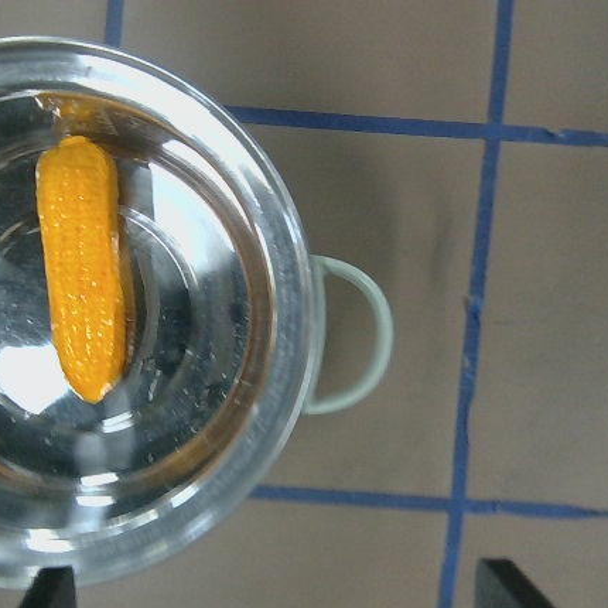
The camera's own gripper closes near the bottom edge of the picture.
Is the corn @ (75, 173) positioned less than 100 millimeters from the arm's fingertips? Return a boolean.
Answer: False
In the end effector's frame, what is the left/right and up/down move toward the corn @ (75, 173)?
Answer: 85 millimeters to the left, 125 millimeters up
